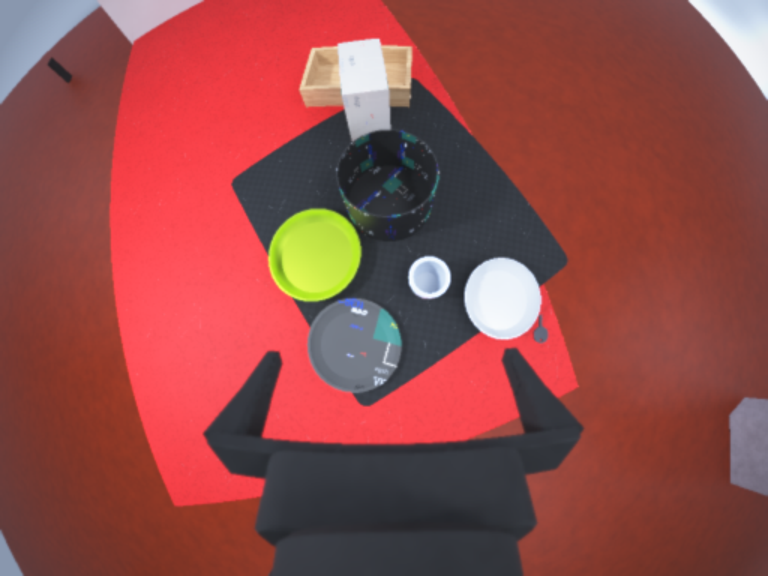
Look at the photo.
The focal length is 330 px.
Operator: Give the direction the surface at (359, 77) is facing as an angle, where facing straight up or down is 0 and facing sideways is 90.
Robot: 0 deg
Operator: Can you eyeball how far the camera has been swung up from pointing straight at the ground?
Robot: 9 deg
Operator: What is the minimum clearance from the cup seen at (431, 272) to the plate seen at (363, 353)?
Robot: 47 millimetres
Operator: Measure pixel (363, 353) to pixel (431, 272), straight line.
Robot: 150 millimetres
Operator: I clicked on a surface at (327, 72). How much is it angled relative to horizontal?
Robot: 1 deg
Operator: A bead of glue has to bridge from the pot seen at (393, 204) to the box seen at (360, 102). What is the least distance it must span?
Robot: 9 millimetres
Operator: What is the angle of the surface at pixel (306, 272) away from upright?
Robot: 90 deg
